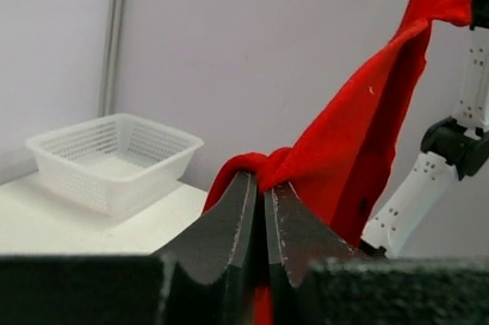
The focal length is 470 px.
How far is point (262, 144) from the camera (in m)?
1.130
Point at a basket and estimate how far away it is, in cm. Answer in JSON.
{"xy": [113, 164], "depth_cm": 117.2}
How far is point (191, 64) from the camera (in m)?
1.160
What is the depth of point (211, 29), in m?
1.118
